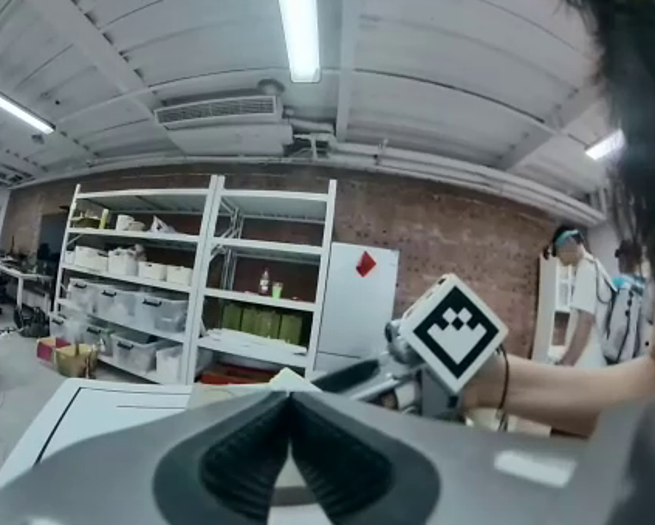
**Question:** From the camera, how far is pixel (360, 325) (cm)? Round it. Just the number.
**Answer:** 174

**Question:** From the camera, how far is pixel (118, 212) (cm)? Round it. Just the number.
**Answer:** 232

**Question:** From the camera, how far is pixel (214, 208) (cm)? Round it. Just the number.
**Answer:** 177

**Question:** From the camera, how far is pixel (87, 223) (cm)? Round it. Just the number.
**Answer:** 179

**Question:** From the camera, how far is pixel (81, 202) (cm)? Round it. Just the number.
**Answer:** 204

